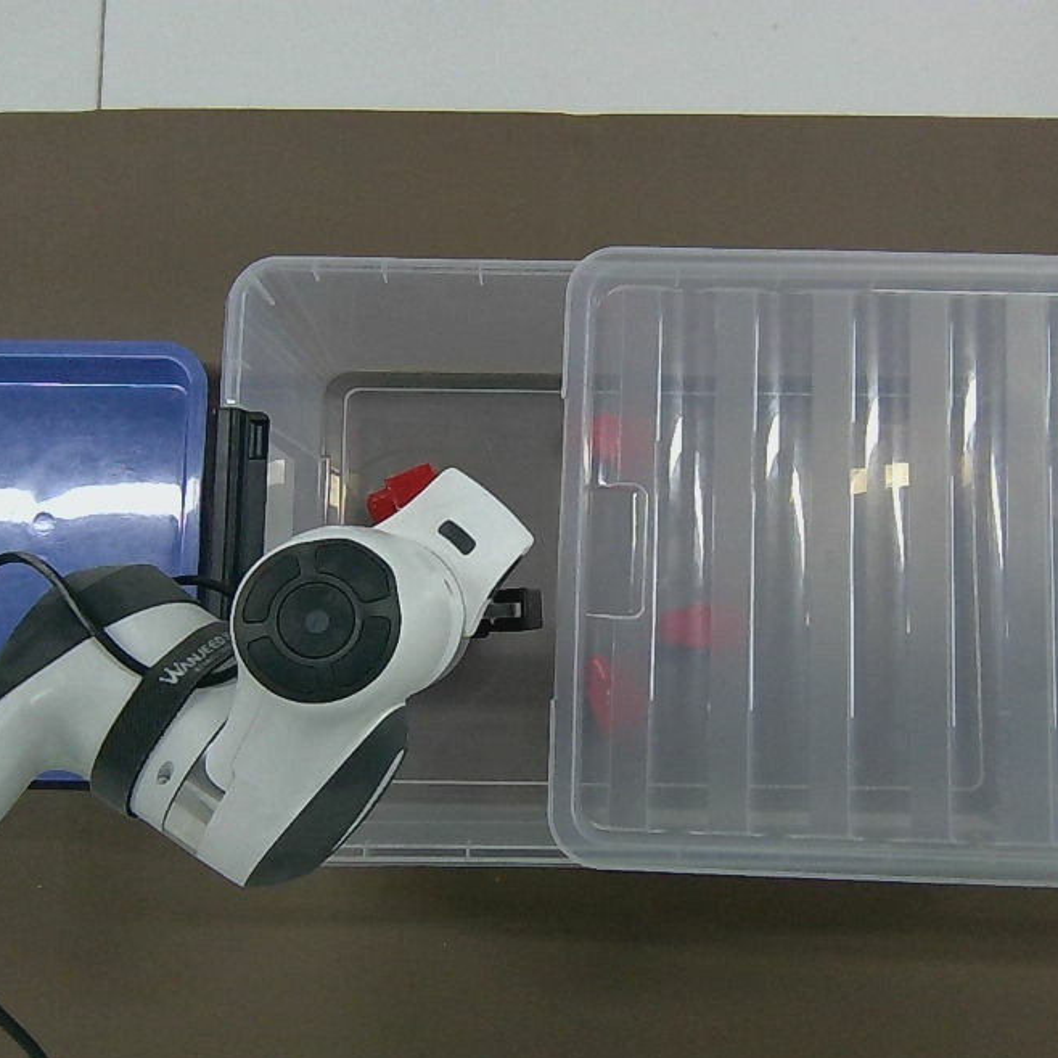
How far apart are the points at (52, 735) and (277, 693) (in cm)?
11.6
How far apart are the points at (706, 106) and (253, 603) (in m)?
0.646
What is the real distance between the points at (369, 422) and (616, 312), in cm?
25.6
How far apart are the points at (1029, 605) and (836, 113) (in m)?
0.459
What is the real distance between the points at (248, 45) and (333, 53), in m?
0.071
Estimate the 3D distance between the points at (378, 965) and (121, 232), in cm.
61.3
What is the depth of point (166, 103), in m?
0.894
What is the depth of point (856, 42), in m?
0.915
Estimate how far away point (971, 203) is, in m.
0.891
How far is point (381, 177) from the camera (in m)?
0.891
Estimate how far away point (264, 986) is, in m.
0.820
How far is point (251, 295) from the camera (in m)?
0.710
